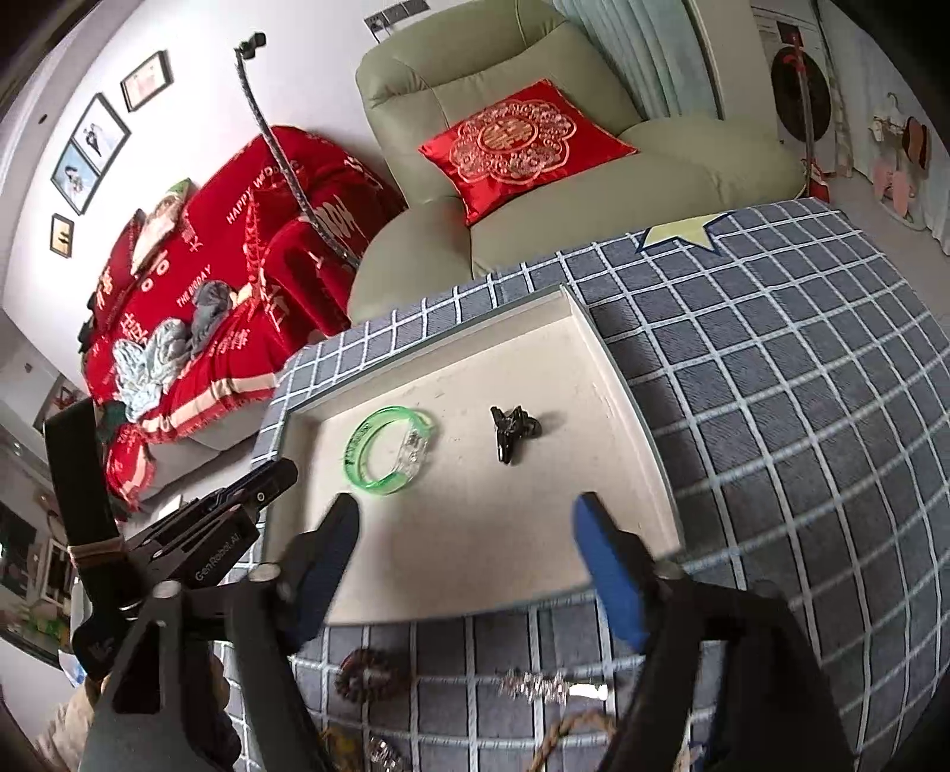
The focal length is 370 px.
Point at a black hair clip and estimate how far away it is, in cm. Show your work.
Location: (511, 431)
Edge pixels: (496, 436), (542, 429)
Span in pixels = √((542 - 496)² + (436 - 429)²) = 47 px
Physical span ≈ 3.2 cm
Depth = focal length × physical span / span in pixels = 370 × 3.2 / 47 = 25.2 cm
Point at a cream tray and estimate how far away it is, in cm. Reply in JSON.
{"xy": [624, 392], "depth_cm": 19.8}
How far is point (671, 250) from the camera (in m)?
0.282
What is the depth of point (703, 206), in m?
0.440
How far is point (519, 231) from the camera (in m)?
0.588
